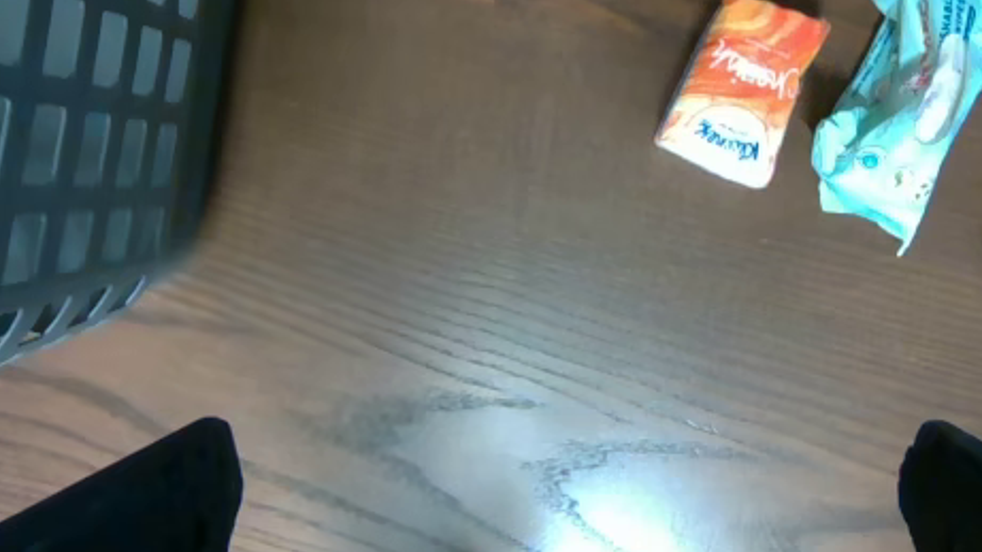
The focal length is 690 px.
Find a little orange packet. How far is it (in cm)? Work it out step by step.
Pixel: (725, 124)
Edge pixels: (709, 169), (774, 5)
Size in the image = √((774 - 709)² + (169 - 5)²) = 176 px
True size ≈ 7.2 cm
Depth = focal length · true size / size in the image = 690 · 7.2 / 176 = 28.2 cm
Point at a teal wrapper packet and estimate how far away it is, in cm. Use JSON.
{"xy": [953, 3], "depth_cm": 27.1}
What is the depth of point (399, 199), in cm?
33.5
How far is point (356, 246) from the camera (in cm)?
33.8
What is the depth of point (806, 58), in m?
0.28
